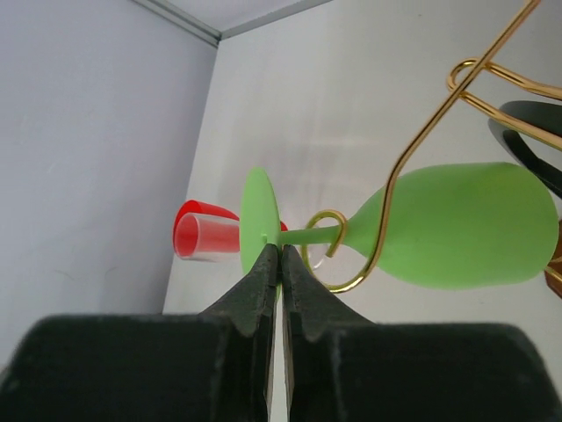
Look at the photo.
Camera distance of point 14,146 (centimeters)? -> Approximately 64.0cm.
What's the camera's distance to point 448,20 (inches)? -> 16.8in from the camera.
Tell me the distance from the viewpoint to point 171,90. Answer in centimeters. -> 82.5cm or so.
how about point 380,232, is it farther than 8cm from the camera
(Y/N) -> Y
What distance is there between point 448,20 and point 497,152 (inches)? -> It comes to 7.4in.
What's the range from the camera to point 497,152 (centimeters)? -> Somewhere near 36.7cm.
